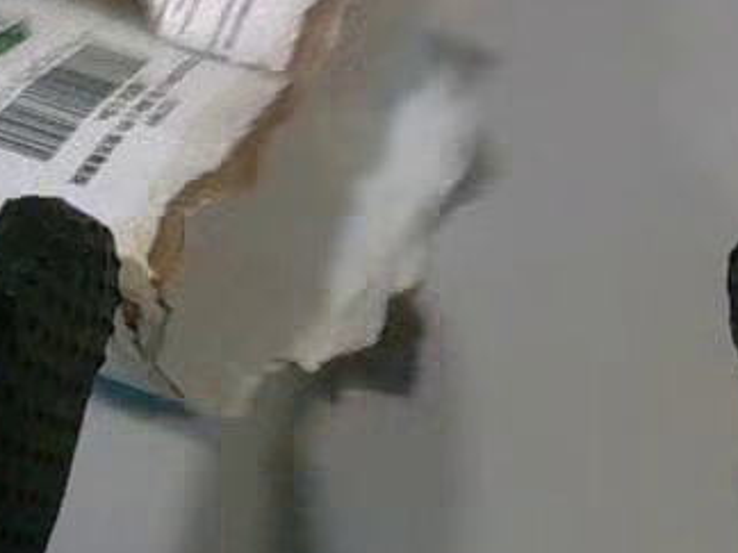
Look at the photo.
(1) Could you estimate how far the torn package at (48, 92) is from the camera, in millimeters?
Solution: Depth: 153 millimeters.
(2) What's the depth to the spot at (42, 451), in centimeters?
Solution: Estimated at 8.3 centimeters.
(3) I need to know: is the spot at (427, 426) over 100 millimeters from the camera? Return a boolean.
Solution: true
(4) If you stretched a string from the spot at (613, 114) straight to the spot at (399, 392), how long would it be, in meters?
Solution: About 0.085 meters.
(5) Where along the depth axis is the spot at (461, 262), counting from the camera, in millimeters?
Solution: Roughly 163 millimeters.
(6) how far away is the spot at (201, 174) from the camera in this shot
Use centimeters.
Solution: 14.9 centimeters or so.
